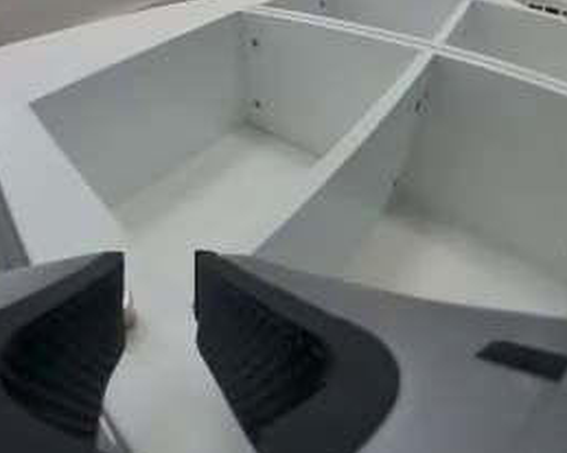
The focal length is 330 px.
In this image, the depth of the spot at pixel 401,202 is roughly 54.8 cm.
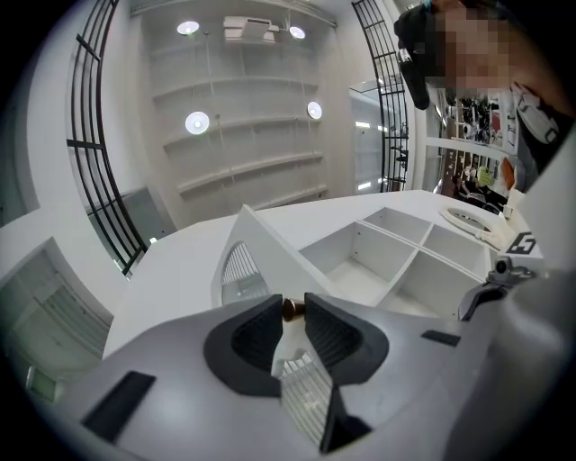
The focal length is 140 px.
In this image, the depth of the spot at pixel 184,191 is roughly 311.2 cm.
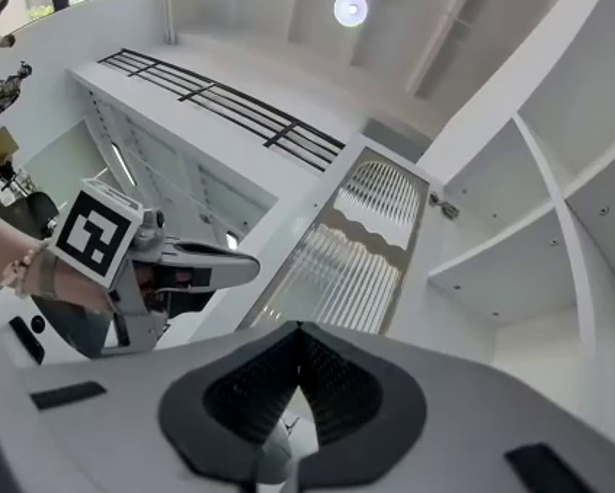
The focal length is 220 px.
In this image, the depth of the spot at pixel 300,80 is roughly 312.1 cm.
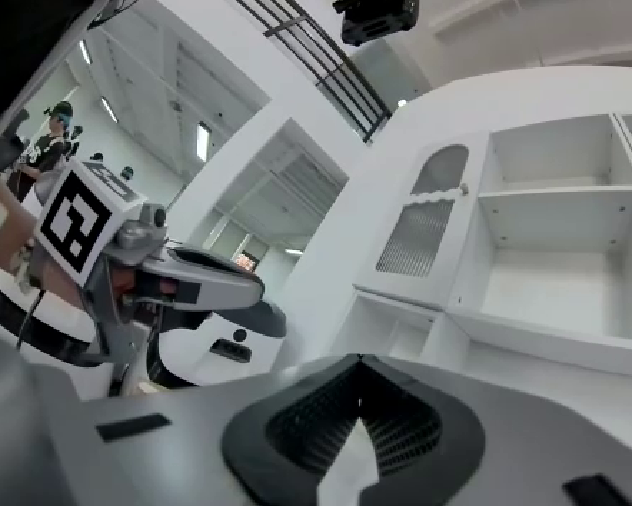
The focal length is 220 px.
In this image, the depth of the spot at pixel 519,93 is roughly 74.4 cm.
